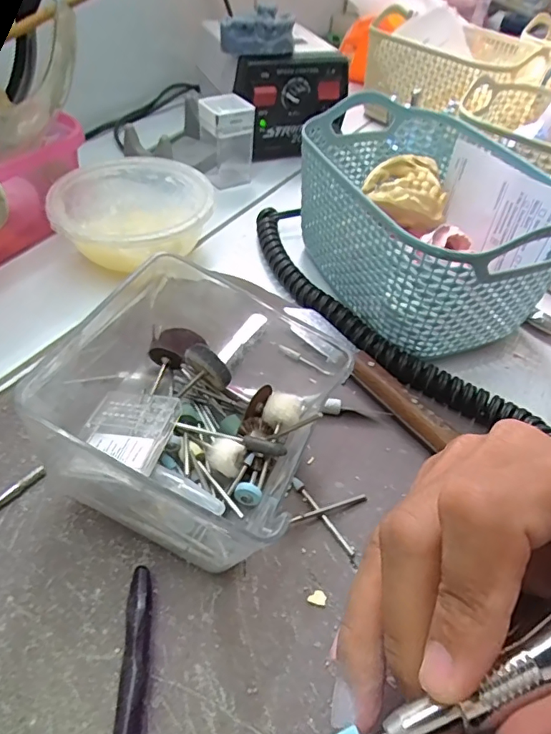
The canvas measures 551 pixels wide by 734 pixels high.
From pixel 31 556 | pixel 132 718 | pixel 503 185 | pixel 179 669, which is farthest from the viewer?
pixel 503 185

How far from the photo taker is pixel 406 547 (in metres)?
0.128

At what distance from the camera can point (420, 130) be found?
356 millimetres

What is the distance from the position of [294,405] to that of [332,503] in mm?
47

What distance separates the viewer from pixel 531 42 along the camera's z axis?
1.605 feet

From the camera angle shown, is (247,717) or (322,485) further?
(322,485)

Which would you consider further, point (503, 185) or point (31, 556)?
point (503, 185)

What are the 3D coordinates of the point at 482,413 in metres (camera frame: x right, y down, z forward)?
(0.106, 0.024, 0.256)

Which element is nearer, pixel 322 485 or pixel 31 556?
pixel 31 556

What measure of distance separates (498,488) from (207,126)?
0.366 meters

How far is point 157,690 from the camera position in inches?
6.82

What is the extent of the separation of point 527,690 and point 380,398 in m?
0.160

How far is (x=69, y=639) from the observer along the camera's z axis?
0.597ft

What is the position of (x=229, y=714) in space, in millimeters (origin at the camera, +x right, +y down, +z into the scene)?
(-16, 118, 170)

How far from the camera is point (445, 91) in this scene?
46.8 centimetres

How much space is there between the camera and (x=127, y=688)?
0.164m

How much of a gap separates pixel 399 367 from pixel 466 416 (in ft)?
0.144

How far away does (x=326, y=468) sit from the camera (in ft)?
0.791

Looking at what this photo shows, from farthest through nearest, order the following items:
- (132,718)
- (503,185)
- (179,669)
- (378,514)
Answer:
(503,185), (378,514), (179,669), (132,718)

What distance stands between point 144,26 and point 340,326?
0.460 metres

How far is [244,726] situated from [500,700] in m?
0.094

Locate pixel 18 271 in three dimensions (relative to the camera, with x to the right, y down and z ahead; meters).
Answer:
(-0.159, -0.059, 0.311)

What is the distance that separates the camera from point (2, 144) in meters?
0.308
